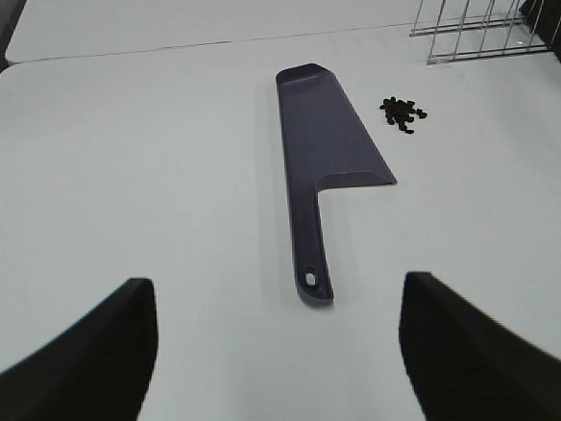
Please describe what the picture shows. The picture shows a dark dustpan with a long handle lying on a white surface beside a small cluster of dark pieces, with part of a wire rack visible at the upper right and two dark, blurred gripper tips at the lower edge.
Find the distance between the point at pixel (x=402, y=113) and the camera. 21 inches or so.
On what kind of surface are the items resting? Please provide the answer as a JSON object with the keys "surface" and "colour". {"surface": "smooth tabletop", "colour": "white"}
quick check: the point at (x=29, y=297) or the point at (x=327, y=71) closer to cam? Pretty sure it's the point at (x=29, y=297).
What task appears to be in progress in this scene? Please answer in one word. Sweeping
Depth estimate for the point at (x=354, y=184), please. It's roughly 18 inches from the lens.
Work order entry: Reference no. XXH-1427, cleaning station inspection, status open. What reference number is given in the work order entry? The reference number given is XXH-1427.
